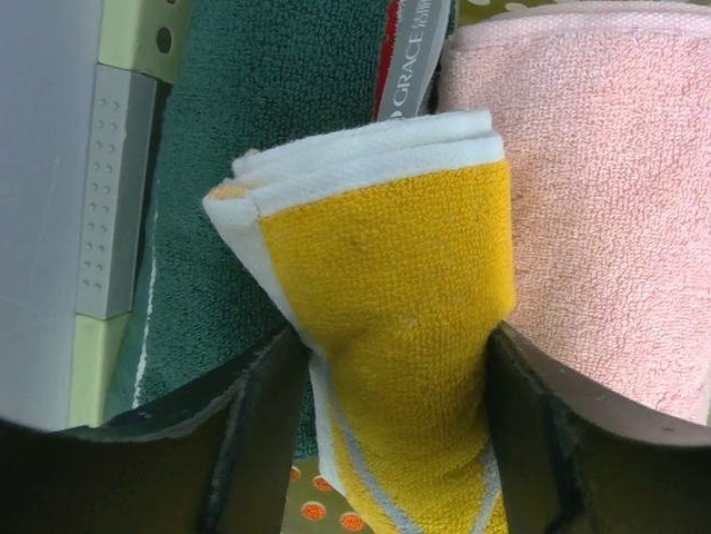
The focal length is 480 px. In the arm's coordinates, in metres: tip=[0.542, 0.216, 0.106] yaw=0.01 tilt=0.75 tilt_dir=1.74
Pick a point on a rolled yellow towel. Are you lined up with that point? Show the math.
Rolled yellow towel: pixel (393, 300)
Where the gripper would land if lowered vertically: (394, 329)
Gap right in the image ≈ 0.005 m
Gap up in the image ≈ 0.017 m
Image right, in the arm's axes = (cos(yaw), sin(yaw)) = (cos(0.01), sin(0.01)) = (1.000, 0.010)
Image up, in the arm's axes = (-sin(yaw), cos(yaw)) = (-0.010, 1.000)
Move = gap right × image right + gap up × image up = 0.005 × (1.000, 0.010) + 0.017 × (-0.010, 1.000) = (0.005, 0.017) m
Goal = tip + move = (0.542, 0.216) + (0.005, 0.017) = (0.547, 0.233) m
Length of the move = √(0.005² + 0.017²) = 0.018 m
Lined up (within 0.02 m)? 0.018 < 0.02, so yes
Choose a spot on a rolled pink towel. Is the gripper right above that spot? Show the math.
Rolled pink towel: pixel (638, 200)
Where the gripper would land if lowered vertically: (394, 329)
Gap right in the image ≈ 0.068 m
Gap up in the image ≈ 0.039 m
Image right, in the arm's axes = (cos(yaw), sin(yaw)) = (cos(0.01), sin(0.01)) = (1.000, 0.010)
Image up, in the arm's axes = (-sin(yaw), cos(yaw)) = (-0.010, 1.000)
Move = gap right × image right + gap up × image up = 0.068 × (1.000, 0.010) + 0.039 × (-0.010, 1.000) = (0.068, 0.040) m
Goal = tip + move = (0.542, 0.216) + (0.068, 0.040) = (0.610, 0.256) m
Length of the move = √(0.068² + 0.040²) = 0.079 m
Lined up (within 0.02 m)? 0.079 ≥ 0.02, so no
